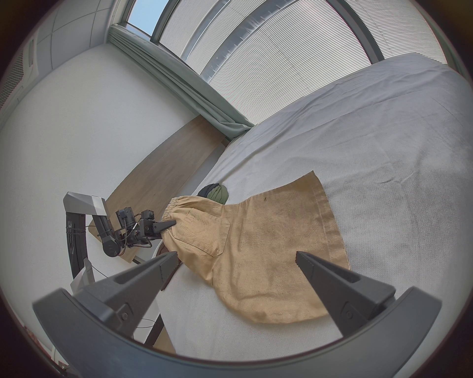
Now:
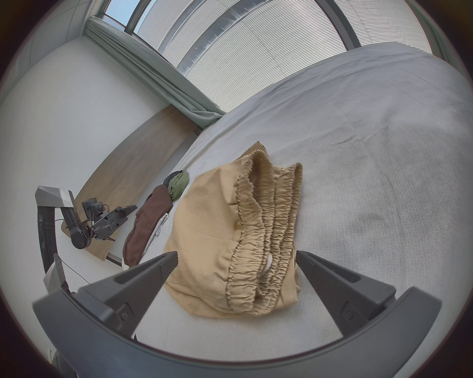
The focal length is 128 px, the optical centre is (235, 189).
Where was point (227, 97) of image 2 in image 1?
[254, 109]
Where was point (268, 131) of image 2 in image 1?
[314, 157]
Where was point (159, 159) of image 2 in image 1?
[189, 169]
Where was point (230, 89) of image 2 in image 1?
[258, 102]
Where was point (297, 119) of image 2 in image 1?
[342, 149]
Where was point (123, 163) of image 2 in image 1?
[155, 171]
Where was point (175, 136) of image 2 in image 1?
[204, 146]
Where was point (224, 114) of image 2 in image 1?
[252, 126]
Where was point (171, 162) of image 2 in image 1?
[201, 172]
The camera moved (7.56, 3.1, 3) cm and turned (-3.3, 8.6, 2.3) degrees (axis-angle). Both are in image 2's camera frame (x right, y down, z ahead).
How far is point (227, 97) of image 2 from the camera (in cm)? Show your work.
In image 1: (254, 109)
Lens distortion: too large to triangulate
Depth by eye ≈ 103.6 cm
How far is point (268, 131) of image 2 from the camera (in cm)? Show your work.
In image 1: (314, 157)
Lens distortion: too large to triangulate
Depth by eye ≈ 28.4 cm
